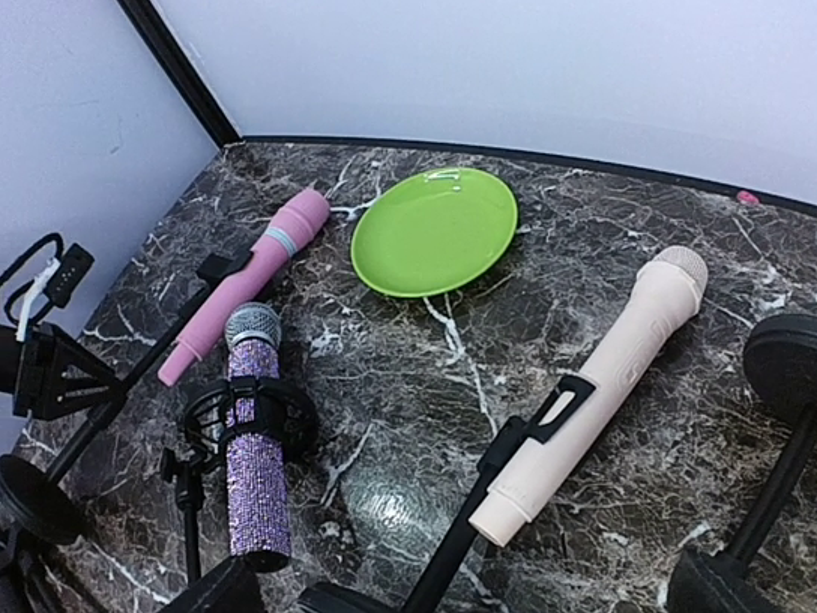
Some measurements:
Question: Relative to the glittery purple microphone, is a rightward gripper move in the camera view a move away from or toward it?
A) away from
B) toward
Answer: A

Question: If the left side of the image is trimmed away right up to the gripper, is the glittery purple microphone removed?
A) no
B) yes
Answer: B

